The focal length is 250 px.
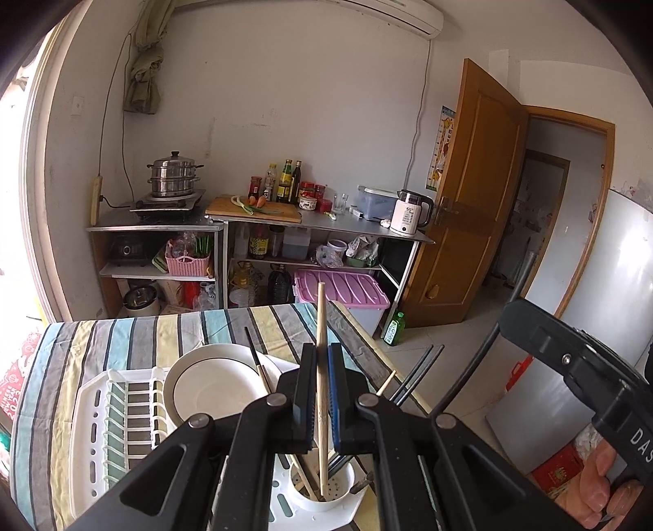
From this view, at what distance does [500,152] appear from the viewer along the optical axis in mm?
1214

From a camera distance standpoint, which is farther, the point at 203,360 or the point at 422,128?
the point at 422,128

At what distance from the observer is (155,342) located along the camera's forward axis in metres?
0.378

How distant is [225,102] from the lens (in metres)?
1.070

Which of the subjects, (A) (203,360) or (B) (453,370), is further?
(B) (453,370)

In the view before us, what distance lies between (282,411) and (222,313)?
18.31 inches

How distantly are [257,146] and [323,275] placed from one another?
2.936 feet

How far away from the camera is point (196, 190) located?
3.809ft

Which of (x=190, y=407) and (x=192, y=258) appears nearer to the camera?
(x=190, y=407)

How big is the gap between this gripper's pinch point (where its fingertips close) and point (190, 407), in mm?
224

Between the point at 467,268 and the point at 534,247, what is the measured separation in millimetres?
2472

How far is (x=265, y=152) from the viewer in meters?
1.290

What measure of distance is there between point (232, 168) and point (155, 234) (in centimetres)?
58.4

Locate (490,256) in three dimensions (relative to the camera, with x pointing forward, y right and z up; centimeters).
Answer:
(169.8, 135.4, 23.5)

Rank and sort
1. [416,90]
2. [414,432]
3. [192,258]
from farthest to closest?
[416,90] > [192,258] > [414,432]

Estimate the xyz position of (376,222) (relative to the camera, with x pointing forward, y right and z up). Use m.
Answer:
(1.418, 0.312, 0.371)

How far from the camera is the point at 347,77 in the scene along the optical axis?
3.738 ft

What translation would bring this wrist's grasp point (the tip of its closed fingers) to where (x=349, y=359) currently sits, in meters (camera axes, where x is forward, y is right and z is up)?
(0.330, 0.049, -0.105)

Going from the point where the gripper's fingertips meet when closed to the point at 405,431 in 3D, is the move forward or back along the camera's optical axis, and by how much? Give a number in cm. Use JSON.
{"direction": "back", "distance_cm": 6.8}

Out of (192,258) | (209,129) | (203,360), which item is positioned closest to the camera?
(203,360)

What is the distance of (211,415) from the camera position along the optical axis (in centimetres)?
25.6

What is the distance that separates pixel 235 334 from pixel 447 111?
195.0cm

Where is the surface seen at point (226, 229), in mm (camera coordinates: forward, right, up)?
(1048, -434, 250)

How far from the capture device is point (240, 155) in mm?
1263

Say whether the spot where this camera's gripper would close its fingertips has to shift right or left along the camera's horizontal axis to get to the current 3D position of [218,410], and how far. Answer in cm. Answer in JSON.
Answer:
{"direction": "left", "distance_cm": 13.1}

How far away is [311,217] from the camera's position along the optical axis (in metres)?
1.226

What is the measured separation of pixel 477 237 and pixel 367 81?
1311 mm
